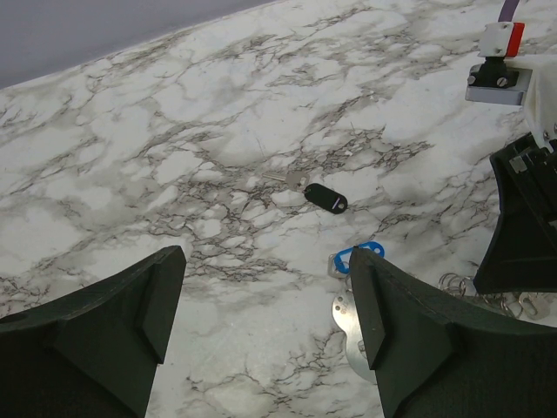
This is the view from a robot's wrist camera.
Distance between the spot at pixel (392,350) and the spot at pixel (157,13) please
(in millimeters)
577
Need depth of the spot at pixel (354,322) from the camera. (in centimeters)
30.0
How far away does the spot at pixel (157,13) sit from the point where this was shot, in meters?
0.509
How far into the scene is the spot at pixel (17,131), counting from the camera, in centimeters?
47.4
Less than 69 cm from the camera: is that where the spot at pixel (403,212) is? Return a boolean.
true
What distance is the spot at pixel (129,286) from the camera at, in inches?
3.9
